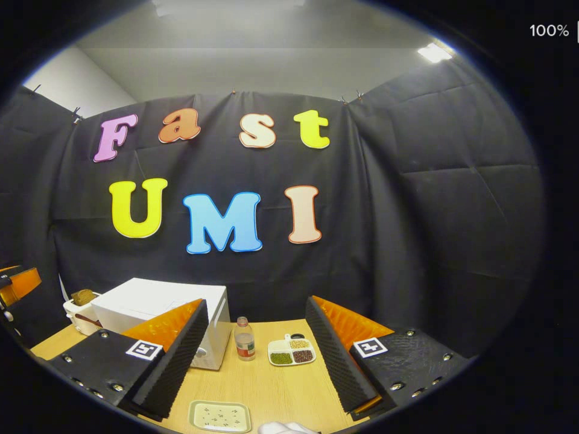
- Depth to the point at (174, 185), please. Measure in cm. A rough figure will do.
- 76 cm
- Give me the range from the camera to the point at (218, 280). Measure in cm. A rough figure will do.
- 81 cm
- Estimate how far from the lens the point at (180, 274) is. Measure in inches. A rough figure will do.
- 30 in
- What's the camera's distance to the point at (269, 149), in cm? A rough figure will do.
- 89 cm
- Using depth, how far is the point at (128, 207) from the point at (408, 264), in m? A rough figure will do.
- 1.28 m
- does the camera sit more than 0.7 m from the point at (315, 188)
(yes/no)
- Yes
